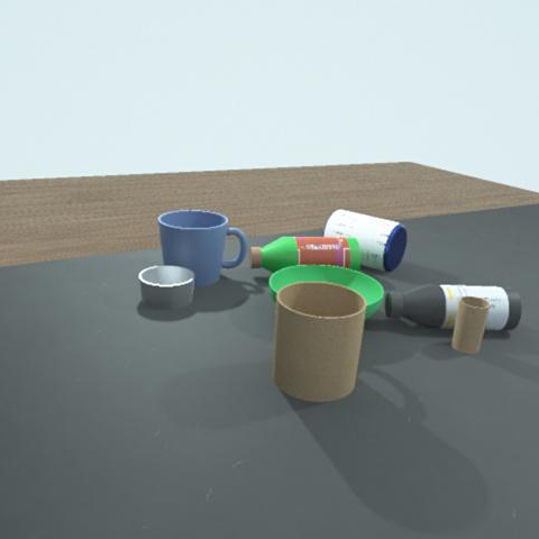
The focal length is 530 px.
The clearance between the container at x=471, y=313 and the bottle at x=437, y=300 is 0.4 inches.
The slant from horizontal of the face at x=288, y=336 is 89°.
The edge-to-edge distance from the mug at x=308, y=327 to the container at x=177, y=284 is 6.4 inches.
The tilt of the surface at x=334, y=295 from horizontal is 90°.
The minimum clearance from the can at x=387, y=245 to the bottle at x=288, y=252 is 0.2 inches.
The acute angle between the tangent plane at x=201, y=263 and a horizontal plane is 83°.
